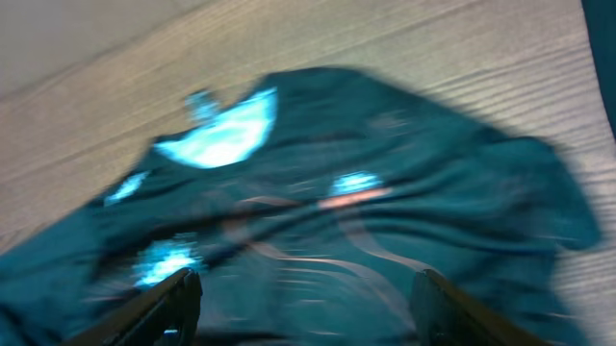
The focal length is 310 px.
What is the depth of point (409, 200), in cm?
32.3
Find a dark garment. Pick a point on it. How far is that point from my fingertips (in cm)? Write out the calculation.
Where the fingertips would meet: at (304, 286), depth ~ 9.5 cm
Dark garment: at (467, 208), depth ~ 30.7 cm
Forward = object depth - fingertip depth = 30.7 - 9.5 = 21.2 cm
Right of the fingertips ~ 16.0 cm
Down from the fingertips ~ 0.1 cm
Distance = sqrt(forward**2 + right**2 + down**2) = sqrt(21.2**2 + 16.0**2 + 0.1**2) = 26.6 cm
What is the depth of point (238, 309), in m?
0.35
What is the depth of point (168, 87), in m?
0.45
